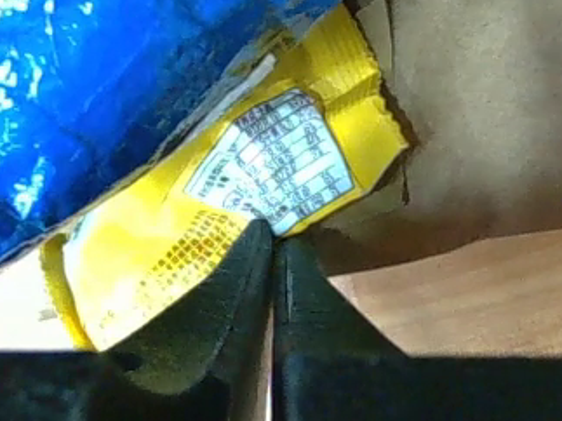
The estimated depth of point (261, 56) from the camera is 0.093 meters.
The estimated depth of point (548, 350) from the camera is 0.130 meters.
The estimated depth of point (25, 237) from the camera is 0.075 meters.
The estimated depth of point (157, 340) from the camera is 0.086 meters.
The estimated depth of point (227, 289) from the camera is 0.105 meters.
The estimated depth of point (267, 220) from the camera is 0.141 meters.
